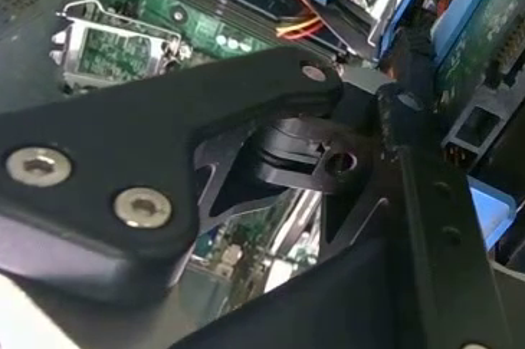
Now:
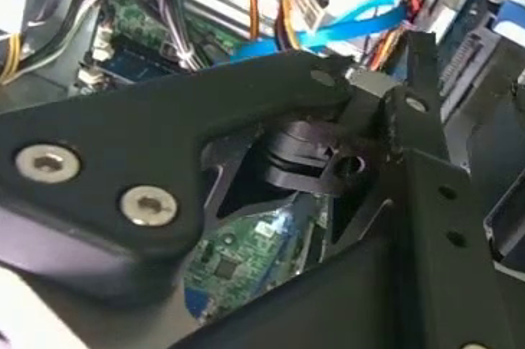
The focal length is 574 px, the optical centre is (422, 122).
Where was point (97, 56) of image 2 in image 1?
out of view
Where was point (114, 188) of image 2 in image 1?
on the gripper
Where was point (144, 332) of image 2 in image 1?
on the gripper
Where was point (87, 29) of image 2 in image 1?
out of view
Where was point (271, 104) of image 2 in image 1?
on the gripper
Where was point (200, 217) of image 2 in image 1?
on the gripper
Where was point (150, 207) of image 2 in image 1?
on the gripper
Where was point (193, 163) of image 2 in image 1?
on the gripper
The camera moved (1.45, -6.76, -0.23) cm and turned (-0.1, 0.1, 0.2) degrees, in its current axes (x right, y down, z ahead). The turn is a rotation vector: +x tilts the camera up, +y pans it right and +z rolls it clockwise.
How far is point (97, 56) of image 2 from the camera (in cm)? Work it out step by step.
Match in image 1: out of view, so can't triangulate
Depth by eye ≈ 31.5 cm
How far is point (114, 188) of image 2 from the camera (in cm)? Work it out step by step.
Match in image 1: it moves with the camera, so can't triangulate
Depth by eye ≈ 6.6 cm
